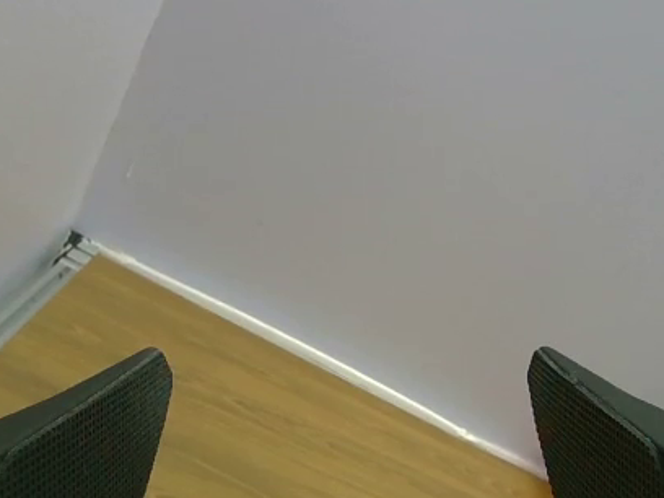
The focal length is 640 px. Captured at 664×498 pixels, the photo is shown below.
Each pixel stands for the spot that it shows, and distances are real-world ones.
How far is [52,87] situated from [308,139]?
30.5cm

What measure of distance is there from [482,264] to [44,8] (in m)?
0.573

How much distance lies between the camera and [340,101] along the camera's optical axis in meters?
0.773

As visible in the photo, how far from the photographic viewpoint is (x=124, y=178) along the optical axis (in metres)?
0.835

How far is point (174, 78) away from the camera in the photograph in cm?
78.1

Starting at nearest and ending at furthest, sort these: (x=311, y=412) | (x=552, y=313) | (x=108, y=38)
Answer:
1. (x=108, y=38)
2. (x=311, y=412)
3. (x=552, y=313)

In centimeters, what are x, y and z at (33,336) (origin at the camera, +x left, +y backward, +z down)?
(30.1, -65.7, 8.9)

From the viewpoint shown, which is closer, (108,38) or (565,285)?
(108,38)

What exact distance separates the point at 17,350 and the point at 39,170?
179mm

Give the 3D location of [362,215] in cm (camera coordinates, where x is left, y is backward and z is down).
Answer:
(-4.0, -82.6, -4.2)

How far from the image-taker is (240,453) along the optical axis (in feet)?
2.176

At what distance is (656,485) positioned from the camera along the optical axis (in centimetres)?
8.0

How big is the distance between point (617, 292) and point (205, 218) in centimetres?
55.9

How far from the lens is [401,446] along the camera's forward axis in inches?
32.12

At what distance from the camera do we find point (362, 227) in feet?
2.729

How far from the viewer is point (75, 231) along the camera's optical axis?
86.9 cm

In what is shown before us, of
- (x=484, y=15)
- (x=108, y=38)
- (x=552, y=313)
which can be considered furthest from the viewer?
(x=552, y=313)

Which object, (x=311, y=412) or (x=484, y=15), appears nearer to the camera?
(x=484, y=15)

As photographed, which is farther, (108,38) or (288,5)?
(288,5)

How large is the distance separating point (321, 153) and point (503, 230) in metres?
0.253

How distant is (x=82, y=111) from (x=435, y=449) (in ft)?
1.965

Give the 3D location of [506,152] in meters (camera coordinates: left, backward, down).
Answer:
(-0.216, -0.778, -0.119)

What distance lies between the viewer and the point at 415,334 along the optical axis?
0.887 metres
